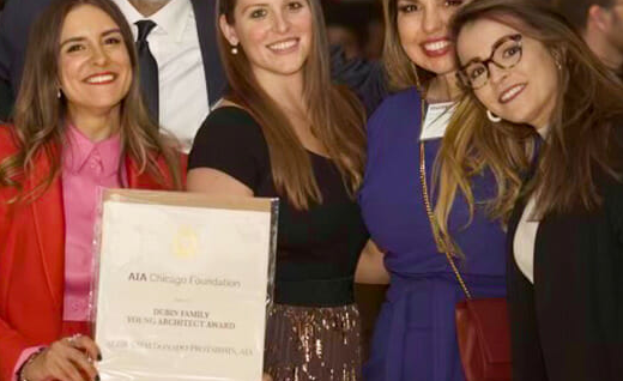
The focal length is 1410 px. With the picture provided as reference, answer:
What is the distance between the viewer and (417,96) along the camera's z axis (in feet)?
10.7

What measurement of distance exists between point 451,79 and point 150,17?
94 centimetres

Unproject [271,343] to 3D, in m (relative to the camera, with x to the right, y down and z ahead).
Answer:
(-0.09, 0.33, 3.04)

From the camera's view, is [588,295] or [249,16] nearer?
[588,295]

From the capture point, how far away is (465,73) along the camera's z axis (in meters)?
2.88

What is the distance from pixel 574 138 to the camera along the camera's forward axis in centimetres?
270

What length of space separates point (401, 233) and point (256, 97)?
44 cm

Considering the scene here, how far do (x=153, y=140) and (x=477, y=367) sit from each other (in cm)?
85

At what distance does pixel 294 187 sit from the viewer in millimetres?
3031

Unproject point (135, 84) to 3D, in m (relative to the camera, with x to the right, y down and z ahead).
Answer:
(-0.39, -0.23, 3.10)

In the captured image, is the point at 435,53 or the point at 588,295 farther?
the point at 435,53

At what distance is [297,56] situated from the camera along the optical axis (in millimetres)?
3168

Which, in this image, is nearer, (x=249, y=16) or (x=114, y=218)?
(x=114, y=218)

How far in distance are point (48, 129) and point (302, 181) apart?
56 cm

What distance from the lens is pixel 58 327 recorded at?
2916 mm

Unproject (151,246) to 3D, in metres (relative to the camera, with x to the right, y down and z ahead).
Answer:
(-0.31, 0.11, 2.73)

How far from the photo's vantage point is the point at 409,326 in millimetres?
3072

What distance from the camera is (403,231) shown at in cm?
307

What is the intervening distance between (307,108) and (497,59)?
1.87 feet

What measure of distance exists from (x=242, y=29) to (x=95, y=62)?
37 centimetres

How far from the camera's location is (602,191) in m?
2.64
